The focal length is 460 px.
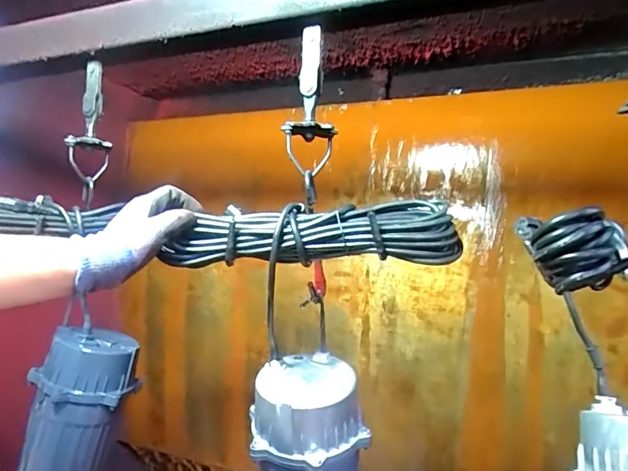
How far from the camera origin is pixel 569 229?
1.196 ft

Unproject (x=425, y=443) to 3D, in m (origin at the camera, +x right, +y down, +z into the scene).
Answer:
(0.311, 0.581, 1.287)

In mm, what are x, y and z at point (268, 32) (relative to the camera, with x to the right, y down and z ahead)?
(-61, -272, 616)

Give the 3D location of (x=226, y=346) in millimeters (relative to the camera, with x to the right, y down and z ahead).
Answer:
(-297, 376, 1556)

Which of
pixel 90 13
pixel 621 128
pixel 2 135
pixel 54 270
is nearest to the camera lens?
pixel 54 270

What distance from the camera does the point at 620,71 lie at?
1253mm

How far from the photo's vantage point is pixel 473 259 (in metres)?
1.248

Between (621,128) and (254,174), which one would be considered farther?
(254,174)

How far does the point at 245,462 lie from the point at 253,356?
35.8 centimetres

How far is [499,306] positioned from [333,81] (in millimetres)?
887

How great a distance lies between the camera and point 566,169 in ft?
4.311

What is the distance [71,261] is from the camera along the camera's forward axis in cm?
47.4

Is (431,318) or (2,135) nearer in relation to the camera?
(431,318)

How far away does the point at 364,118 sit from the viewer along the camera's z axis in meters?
1.320

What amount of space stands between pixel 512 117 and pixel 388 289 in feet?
1.887

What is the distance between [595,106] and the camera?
3.680 ft

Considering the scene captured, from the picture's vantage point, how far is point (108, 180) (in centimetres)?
190.4

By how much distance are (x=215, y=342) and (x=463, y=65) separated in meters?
1.187

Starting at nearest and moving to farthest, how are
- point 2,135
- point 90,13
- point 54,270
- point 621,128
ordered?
point 54,270, point 90,13, point 621,128, point 2,135

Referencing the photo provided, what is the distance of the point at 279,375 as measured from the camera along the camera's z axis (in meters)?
0.610

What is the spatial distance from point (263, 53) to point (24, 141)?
0.819 metres

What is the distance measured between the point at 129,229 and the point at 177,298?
1108 millimetres

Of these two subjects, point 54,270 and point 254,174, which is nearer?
point 54,270
